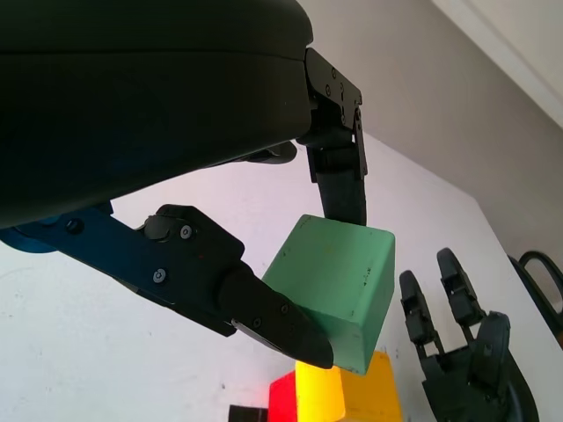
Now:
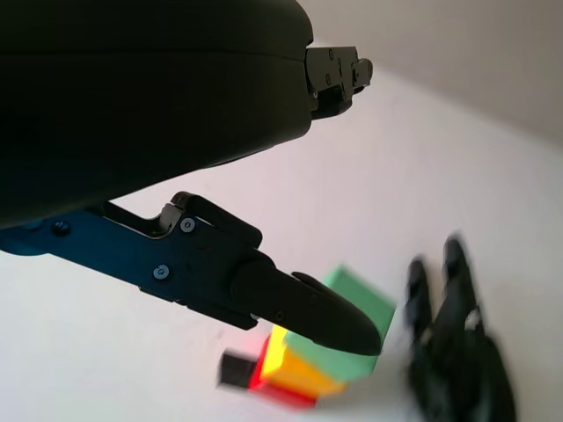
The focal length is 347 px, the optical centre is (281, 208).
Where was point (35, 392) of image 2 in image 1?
out of view
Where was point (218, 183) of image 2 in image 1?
[201, 199]
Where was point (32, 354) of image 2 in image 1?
out of view
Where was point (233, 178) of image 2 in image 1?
[216, 193]
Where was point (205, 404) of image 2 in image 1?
out of view
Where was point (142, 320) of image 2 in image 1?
[150, 377]
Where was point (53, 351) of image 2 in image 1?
out of view
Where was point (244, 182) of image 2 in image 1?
[228, 196]
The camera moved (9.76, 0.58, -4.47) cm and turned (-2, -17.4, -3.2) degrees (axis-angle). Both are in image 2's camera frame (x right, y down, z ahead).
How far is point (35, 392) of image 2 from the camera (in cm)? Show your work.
Match in image 1: out of view, so can't triangulate
Depth ≈ 25.0 cm
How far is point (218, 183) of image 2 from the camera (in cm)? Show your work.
Match in image 1: (201, 199)
Lens distortion: small
With the camera's turn undone = (201, 199) rotated by (2, 17.4, 3.2) degrees = (309, 186)
Disparity in x = 309 - 218 = 91 px
Pixels from centre = 309 - 281 = 28 px
Depth = (focal length × move right - pixels from centre × move ahead) / disparity = (347 × 9.76 - 28 × (-4.47)) / 91 = (3386.72 - (-125.16)) / 91 = 3511.88 / 91 = 38.6 cm
